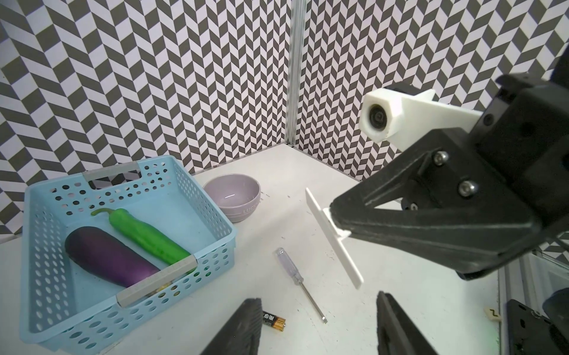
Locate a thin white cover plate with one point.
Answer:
(347, 261)

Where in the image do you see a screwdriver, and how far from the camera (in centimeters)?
(299, 280), 33.9 centimeters

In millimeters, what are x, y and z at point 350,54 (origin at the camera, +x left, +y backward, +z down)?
(-148, -583, -369)

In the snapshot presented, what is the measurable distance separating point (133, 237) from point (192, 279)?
15.4 centimetres

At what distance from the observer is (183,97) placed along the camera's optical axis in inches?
18.88

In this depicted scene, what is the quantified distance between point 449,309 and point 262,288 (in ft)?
1.031

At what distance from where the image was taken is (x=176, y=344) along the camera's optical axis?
256 mm

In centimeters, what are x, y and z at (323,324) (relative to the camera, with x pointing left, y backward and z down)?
(-3.4, -29.5, 18.8)

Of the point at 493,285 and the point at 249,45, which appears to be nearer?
the point at 493,285

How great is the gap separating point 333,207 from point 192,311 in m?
0.293

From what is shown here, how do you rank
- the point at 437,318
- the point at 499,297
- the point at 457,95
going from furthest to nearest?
the point at 457,95 → the point at 499,297 → the point at 437,318

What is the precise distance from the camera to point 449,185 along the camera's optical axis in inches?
4.15

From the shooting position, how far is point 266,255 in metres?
0.371

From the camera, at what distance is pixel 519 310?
1.079ft

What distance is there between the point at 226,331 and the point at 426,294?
39.4cm

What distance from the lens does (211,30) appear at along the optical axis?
1.530ft

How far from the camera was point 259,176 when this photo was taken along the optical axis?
1.851 ft

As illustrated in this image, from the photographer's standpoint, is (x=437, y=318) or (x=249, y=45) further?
(x=249, y=45)

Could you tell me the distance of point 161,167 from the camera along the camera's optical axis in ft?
1.480
